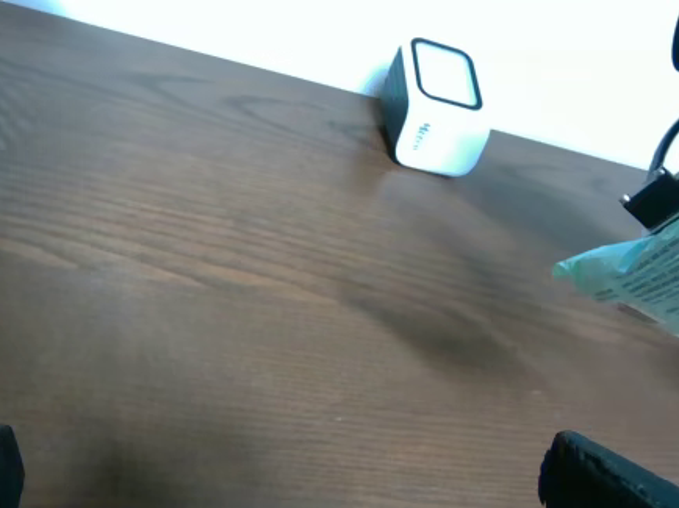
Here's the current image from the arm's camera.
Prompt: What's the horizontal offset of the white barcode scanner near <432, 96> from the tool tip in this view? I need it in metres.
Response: right 0.125 m

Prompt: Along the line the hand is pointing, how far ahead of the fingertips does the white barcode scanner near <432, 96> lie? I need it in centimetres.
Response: 42.0 cm

